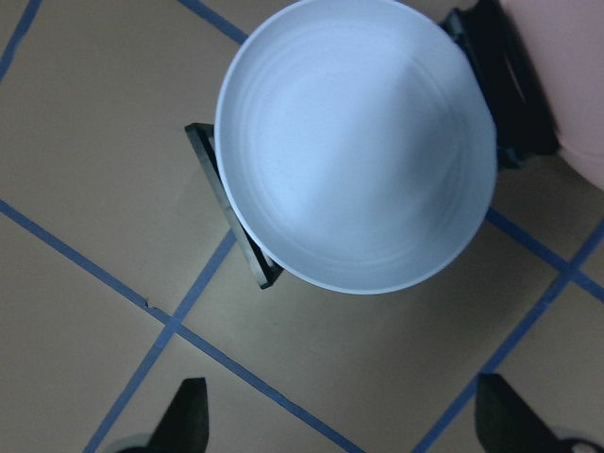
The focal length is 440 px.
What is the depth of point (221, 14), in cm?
34.2
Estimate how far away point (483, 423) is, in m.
0.140
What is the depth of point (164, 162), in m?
0.363
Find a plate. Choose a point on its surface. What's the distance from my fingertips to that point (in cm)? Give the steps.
Where the fingertips would meet: pixel (338, 385), depth ≈ 16.0 cm
Plate: pixel (355, 129), depth ≈ 31.9 cm
Ahead = object depth - fingertip depth = 31.9 - 16.0 = 15.9 cm
Right of the fingertips ≈ 2.5 cm
Down from the fingertips ≈ -12.9 cm
Straight-line distance = √(ahead² + right² + down²) = √(15.9² + 2.5² + (-12.9)²) = 20.6 cm
